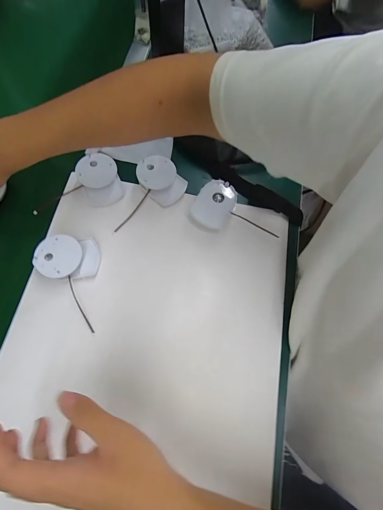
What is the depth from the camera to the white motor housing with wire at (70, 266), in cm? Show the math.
Opposite edges: (32, 262), (94, 332)
True size across the line of sight: about 13.4 cm
Size in pixels = sqrt((94 - 32)^2 + (332 - 262)^2) = 94 px
Focal length: about 280 px
Distance = focal length * true size / size in pixels = 280 * 13.4 / 94 = 39.9 cm
